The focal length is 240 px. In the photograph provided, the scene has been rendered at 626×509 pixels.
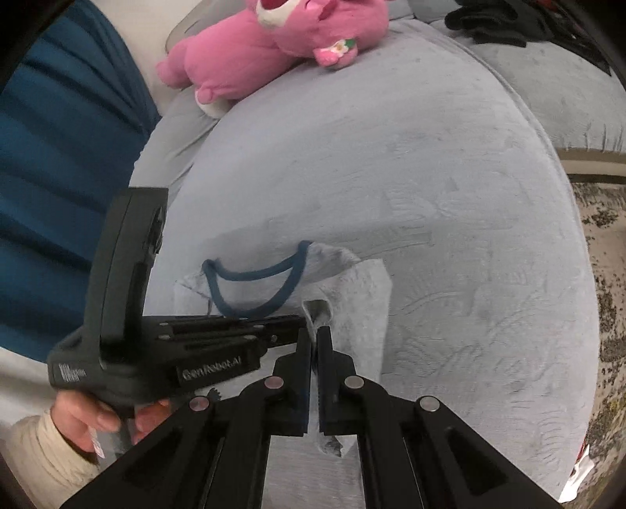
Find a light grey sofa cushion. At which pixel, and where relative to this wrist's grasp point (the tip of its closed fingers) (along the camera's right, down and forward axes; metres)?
(430, 176), offset (0.102, -0.120, 0.056)

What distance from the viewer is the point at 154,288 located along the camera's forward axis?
419mm

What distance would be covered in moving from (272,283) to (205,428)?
0.179m

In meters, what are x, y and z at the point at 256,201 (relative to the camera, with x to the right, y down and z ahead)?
(-0.075, -0.090, 0.297)

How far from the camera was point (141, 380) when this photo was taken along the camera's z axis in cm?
7.0

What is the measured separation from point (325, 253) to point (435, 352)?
12.0 cm

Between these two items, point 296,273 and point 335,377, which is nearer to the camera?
point 335,377

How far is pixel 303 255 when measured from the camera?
221 millimetres

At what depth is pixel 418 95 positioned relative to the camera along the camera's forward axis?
8.87 inches

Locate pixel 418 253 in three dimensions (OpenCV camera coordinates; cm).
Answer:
(7.9, -1.3, 17.1)

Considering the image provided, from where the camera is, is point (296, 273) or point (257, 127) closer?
point (296, 273)

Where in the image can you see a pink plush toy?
(273,42)

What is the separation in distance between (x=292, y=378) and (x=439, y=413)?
0.055 meters

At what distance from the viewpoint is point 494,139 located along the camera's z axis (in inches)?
6.41

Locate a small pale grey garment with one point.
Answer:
(352,289)

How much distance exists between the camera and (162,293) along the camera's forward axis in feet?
1.234

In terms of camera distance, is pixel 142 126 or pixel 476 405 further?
pixel 142 126

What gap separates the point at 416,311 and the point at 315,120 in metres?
0.292

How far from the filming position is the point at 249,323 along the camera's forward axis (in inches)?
5.82

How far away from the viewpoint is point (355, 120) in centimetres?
25.9
